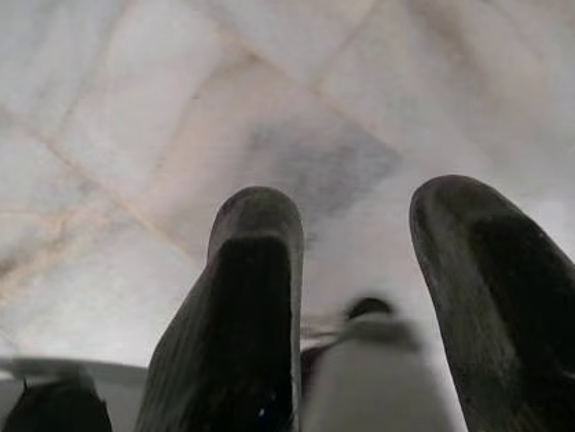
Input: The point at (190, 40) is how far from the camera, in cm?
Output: 70.0cm.
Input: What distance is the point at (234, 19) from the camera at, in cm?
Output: 69.0cm.
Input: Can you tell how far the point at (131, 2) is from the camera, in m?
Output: 0.719m.
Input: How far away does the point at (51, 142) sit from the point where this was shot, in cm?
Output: 73.8cm.
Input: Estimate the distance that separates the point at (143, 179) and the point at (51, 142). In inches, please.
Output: 5.6in.
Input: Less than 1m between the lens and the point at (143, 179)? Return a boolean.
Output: True
